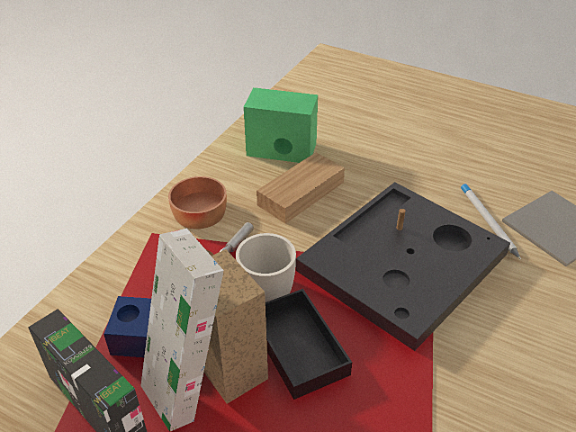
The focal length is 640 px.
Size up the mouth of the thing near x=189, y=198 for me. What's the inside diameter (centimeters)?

6.8

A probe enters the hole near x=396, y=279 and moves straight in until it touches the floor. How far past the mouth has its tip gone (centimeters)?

0.5

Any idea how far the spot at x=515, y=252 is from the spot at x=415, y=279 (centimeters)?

14.3

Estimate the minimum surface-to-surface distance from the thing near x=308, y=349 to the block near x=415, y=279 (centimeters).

3.0

